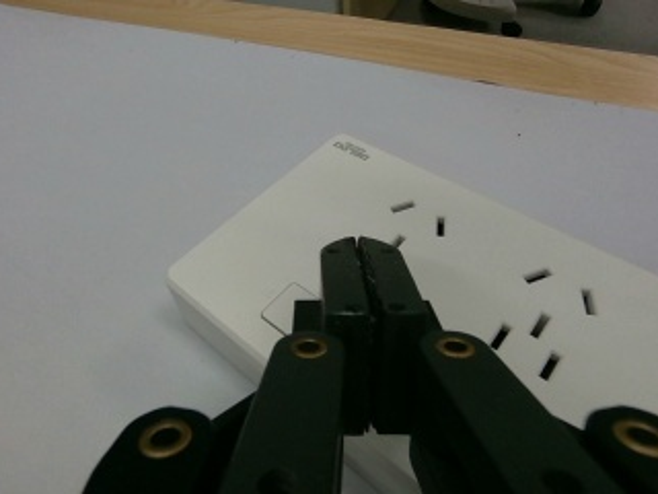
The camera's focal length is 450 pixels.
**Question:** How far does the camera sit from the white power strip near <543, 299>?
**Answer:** 0.118 m

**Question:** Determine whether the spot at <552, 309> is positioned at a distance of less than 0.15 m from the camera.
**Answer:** Yes

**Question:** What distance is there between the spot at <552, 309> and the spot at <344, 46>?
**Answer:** 0.248 m

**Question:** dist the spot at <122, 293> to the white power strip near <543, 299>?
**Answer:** 0.135 m

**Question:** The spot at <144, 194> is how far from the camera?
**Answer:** 0.188 m

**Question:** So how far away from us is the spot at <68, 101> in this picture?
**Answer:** 0.239 m

